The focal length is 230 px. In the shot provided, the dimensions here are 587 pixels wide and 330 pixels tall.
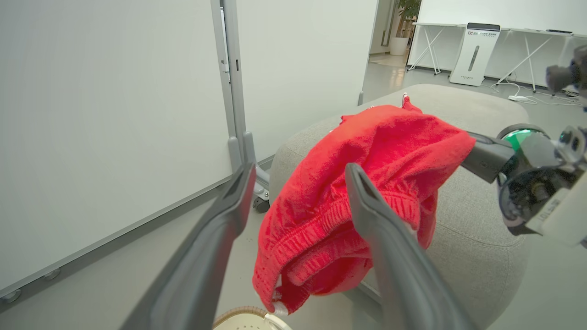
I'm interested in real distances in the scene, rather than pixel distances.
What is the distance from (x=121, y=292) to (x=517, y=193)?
2.578 ft

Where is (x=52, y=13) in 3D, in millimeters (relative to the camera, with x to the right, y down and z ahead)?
(-461, -277, 391)

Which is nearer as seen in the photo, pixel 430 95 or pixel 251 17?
pixel 251 17

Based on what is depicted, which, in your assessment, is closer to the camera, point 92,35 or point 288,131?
point 92,35

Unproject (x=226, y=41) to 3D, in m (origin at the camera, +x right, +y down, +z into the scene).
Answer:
(-0.207, -0.363, 0.690)

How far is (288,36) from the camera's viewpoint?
2.770ft

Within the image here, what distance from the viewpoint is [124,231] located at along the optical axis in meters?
0.645

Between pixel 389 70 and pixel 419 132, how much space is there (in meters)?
3.714

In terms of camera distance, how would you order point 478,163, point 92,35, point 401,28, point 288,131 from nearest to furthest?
point 478,163 → point 92,35 → point 288,131 → point 401,28

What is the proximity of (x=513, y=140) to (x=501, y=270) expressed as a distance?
0.291 m

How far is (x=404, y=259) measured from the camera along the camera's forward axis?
6.3 centimetres

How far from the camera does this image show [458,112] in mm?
730

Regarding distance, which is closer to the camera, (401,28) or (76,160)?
(76,160)

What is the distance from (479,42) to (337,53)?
89.23 inches

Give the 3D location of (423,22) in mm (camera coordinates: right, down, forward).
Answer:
(1796, -1875, 3014)

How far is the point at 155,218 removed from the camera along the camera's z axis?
76.9cm

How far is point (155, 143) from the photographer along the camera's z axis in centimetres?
62.7

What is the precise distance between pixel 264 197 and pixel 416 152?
26.98 inches

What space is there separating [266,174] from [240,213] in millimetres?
812

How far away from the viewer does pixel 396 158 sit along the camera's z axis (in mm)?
158

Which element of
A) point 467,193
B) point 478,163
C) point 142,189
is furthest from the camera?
point 142,189

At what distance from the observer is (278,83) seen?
89.5 centimetres

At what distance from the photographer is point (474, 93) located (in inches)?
38.31
